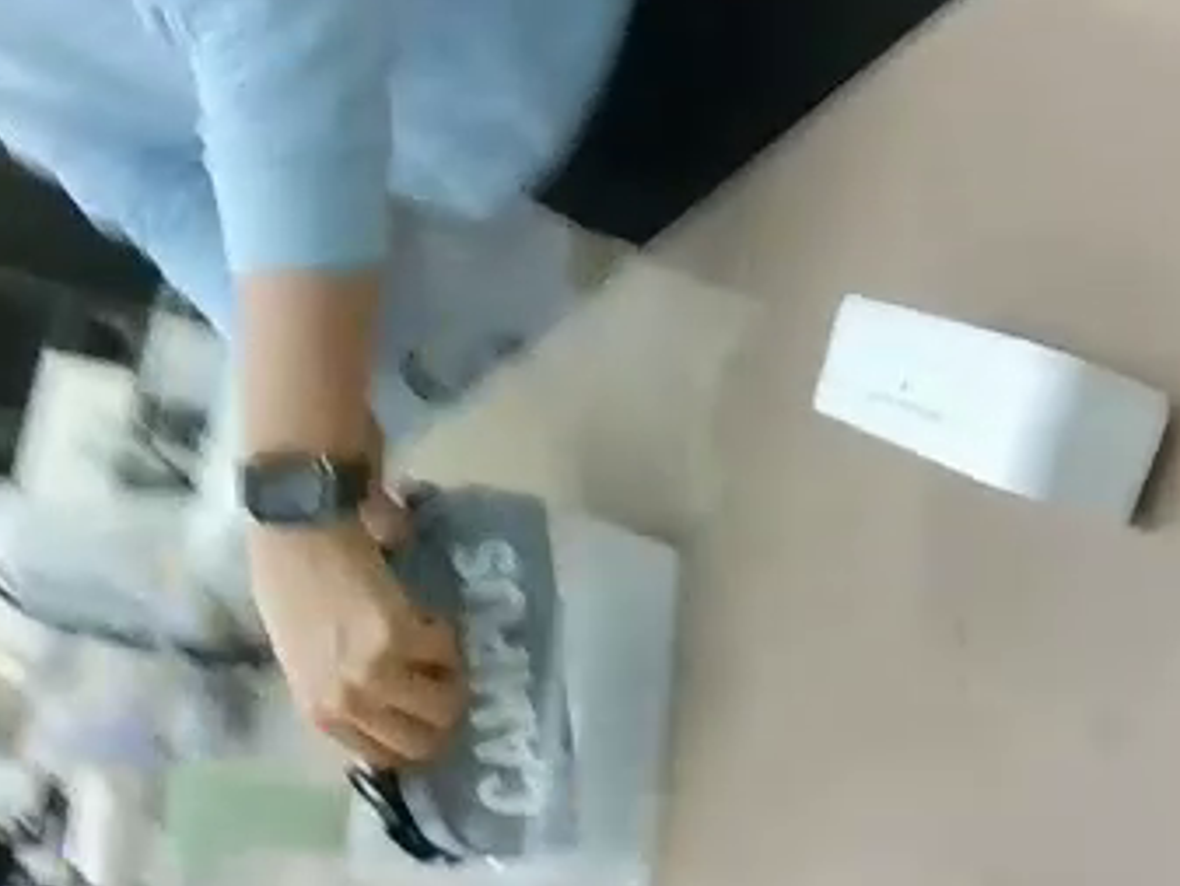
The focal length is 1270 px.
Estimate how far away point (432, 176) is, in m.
0.84
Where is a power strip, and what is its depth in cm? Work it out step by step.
Pixel: (992, 404)
Edge pixels: (967, 476), (1014, 336)
Apparent span = √((1014 − 967)² + (476 − 336)²) = 148 px
Physical span ≈ 4.8 cm
Depth = focal length × physical span / apparent span = 1270 × 4.8 / 148 = 41.2 cm
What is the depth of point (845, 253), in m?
0.61
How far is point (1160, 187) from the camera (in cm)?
42.3
